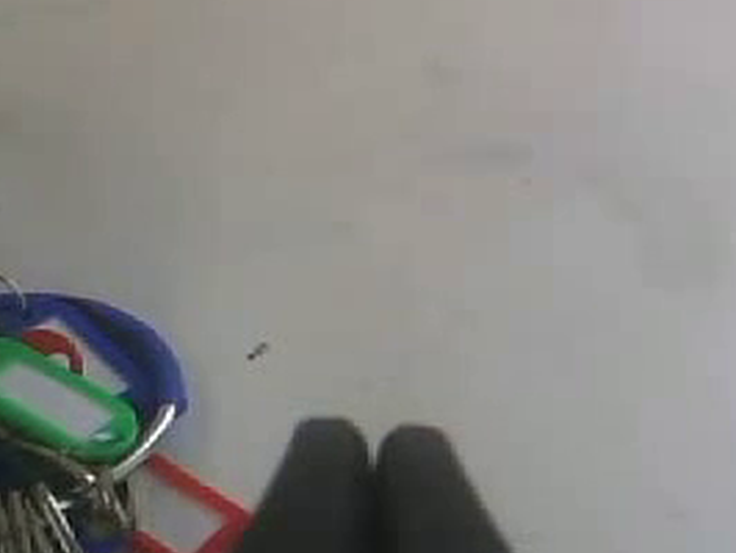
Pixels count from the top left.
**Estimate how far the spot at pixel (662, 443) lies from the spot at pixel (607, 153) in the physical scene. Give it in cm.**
Approximately 11.6 cm.

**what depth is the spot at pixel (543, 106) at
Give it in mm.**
Roughly 437 mm.

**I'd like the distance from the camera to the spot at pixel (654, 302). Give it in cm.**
Looks like 36.9 cm.

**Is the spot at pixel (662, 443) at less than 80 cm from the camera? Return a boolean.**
true

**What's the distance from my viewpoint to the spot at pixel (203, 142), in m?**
Approximately 0.422 m.

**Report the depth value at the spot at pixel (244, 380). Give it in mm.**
The depth is 347 mm.

